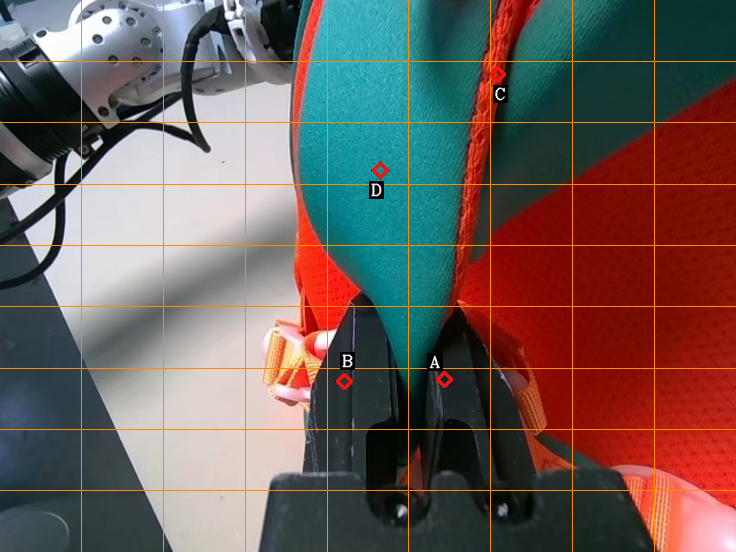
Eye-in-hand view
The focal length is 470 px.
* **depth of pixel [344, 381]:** 8.6 cm
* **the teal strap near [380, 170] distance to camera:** 8.9 cm
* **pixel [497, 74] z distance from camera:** 7.6 cm
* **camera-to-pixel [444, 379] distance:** 8.6 cm
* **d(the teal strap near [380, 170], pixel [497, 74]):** 2.6 cm
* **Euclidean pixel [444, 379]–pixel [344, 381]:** 1.8 cm
